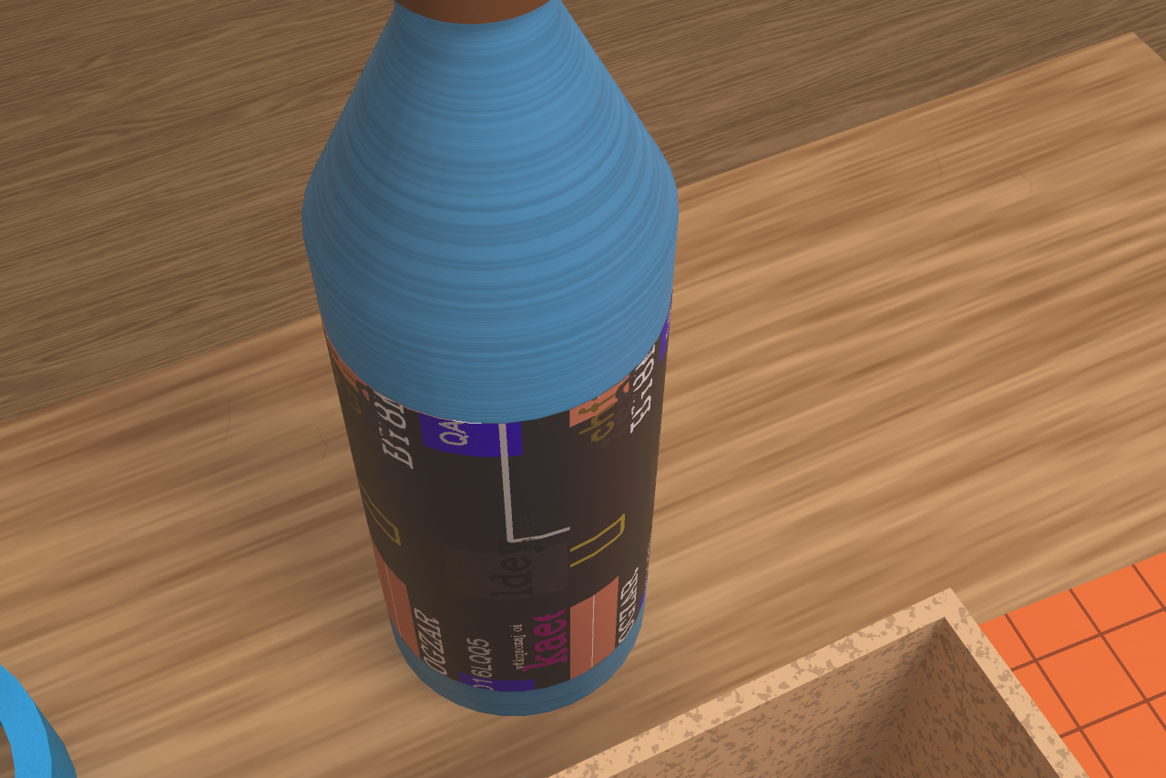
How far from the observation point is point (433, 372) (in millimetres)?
242

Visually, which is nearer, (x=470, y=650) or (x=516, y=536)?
(x=516, y=536)

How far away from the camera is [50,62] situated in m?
1.792

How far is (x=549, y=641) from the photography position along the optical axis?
0.324 m

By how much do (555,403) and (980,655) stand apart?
0.084 meters

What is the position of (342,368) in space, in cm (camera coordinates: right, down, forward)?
(-4.5, -0.4, 26.3)

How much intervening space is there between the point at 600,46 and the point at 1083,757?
61.64 inches

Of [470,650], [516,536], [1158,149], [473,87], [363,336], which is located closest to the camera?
[473,87]

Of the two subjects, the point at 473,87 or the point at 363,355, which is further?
the point at 363,355

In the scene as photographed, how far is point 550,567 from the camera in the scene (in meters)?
0.297

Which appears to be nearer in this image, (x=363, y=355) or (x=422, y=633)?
(x=363, y=355)

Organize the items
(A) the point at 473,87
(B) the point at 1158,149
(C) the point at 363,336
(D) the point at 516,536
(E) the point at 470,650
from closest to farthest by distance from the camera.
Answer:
1. (A) the point at 473,87
2. (C) the point at 363,336
3. (D) the point at 516,536
4. (E) the point at 470,650
5. (B) the point at 1158,149

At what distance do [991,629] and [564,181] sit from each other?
0.206 meters

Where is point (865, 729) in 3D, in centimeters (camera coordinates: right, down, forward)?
(5.4, 6.5, 26.7)

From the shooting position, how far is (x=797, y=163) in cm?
47.4

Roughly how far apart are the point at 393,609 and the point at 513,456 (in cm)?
9.6

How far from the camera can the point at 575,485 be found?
0.275 m

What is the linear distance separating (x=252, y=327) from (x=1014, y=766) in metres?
1.377

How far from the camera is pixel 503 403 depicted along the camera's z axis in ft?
0.810

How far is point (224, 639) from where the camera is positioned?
367mm

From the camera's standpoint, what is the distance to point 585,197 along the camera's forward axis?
0.229 m

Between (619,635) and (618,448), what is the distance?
8.7 cm

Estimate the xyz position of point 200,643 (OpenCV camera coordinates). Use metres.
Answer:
(-0.100, 0.067, 0.367)
